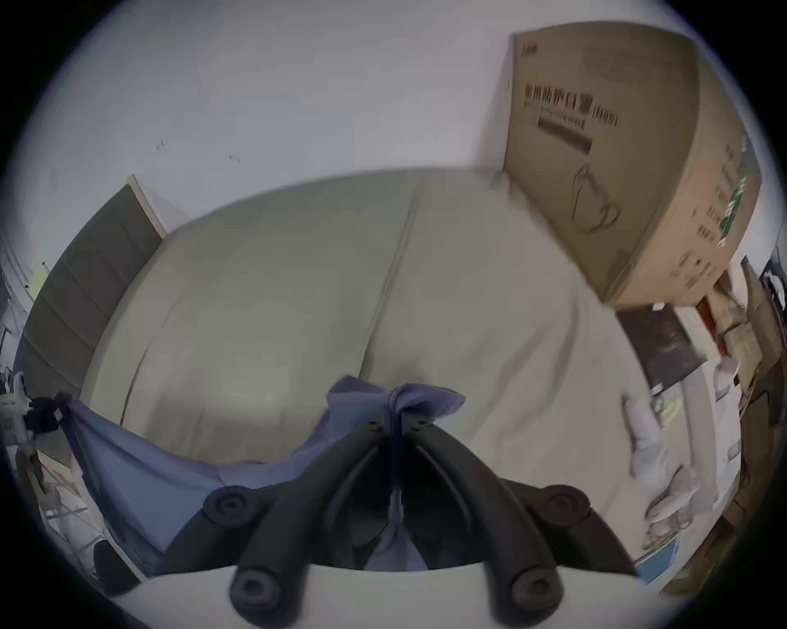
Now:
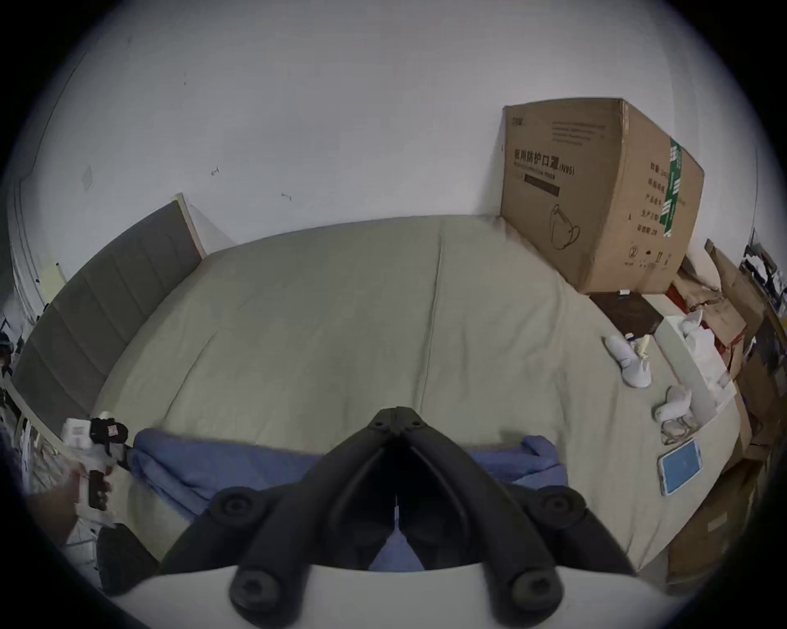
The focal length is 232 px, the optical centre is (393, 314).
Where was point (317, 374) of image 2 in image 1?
[216, 428]
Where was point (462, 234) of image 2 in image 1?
[446, 195]
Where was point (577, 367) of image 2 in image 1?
[576, 455]
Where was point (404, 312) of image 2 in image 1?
[326, 338]
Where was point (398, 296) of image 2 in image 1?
[325, 306]
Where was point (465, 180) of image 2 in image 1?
[458, 123]
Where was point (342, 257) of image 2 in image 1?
[279, 236]
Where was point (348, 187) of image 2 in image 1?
[304, 139]
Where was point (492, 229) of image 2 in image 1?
[490, 189]
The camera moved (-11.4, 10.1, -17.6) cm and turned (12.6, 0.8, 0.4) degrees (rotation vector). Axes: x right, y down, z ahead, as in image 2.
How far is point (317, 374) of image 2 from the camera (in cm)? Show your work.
In image 1: (216, 428)
Lens distortion: too large to triangulate
Estimated depth ~ 36.1 cm
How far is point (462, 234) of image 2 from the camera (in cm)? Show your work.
In image 1: (446, 195)
Lens distortion: too large to triangulate
Estimated depth ~ 74.2 cm
